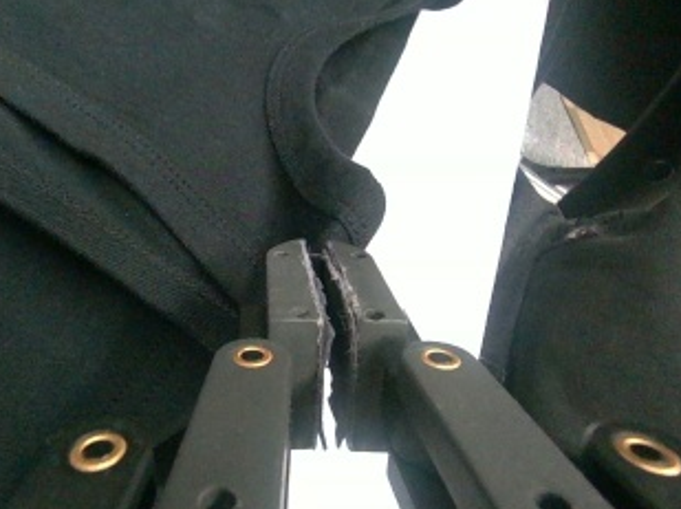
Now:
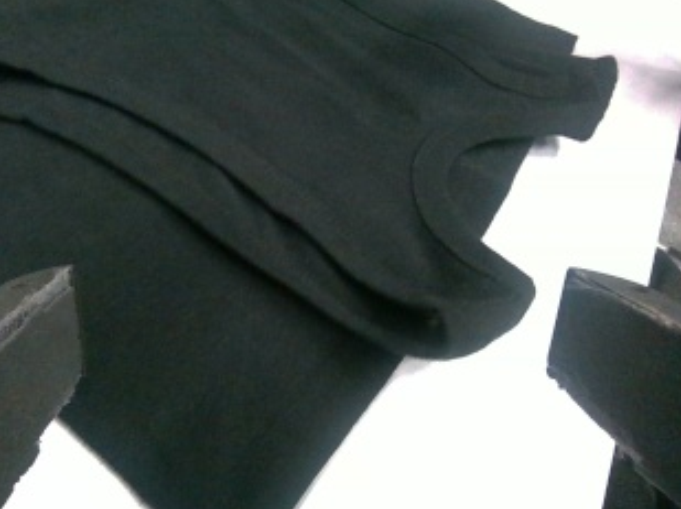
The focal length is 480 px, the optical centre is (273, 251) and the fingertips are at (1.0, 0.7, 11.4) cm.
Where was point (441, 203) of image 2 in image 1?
[301, 124]
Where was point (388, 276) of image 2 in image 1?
[230, 235]
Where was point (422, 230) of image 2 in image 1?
[273, 163]
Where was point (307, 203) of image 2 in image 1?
[124, 137]
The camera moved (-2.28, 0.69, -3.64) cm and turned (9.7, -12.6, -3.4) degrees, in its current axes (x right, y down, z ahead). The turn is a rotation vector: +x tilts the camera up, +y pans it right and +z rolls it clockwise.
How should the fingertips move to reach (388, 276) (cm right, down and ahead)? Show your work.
Match in image 1: (230, 235)
Lens distortion: small
Corrected for the turn = (230, 235) rotated by (-9.7, 12.6, 3.4) degrees = (335, 318)
Parallax in x = 335 − 388 = -53 px
Pixels from centre = 335 − 273 = 62 px
Depth = (focal length × move right − pixels from centre × move ahead) ÷ parallax = (480 × (-2.28) − 62 × (-3.64)) ÷ (-53) = (-1094.4 − (-225.68)) ÷ (-53) = -868.72 ÷ (-53) = 16.4 cm
Right of the camera = (x − centre x) × depth ÷ focal length = (388 − 273) × 16.4 ÷ 480 = 3.9 cm
Down from the camera = (y − centre y) × depth ÷ focal length = (276 − 251) × 16.4 ÷ 480 = 0.9 cm
Offset = (right, down, depth) − fingertips = (3.9, 0.9, 16.4) − (1.0, 0.7, 11.4) = (2.9, 0.2, 5.0) cm
Between the fingers? no
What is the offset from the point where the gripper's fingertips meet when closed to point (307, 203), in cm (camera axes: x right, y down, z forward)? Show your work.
Match in image 1: (124, 137)
Lens distortion: small
Corrected for the turn = (124, 137) rotated by (-9.7, 12.6, 3.4) degrees = (241, 218)
Parallax in x = 241 − 307 = -66 px
Pixels from centre = 241 − 273 = -32 px
Depth = (focal length × move right − pixels from centre × move ahead) ÷ parallax = (480 × (-2.28) − (-32) × (-3.64)) ÷ (-66) = (-1094.4 − 116.48) ÷ (-66) = -1210.88 ÷ (-66) = 18.3 cm
Right of the camera = (x − centre x) × depth ÷ focal length = (307 − 273) × 18.3 ÷ 480 = 1.3 cm
Down from the camera = (y − centre y) × depth ÷ focal length = (203 − 251) × 18.3 ÷ 480 = -1.8 cm
Offset = (right, down, depth) − fingertips = (1.3, -1.8, 18.3) − (1.0, 0.7, 11.4) = (0.3, -2.5, 6.9) cm
Between the fingers? no
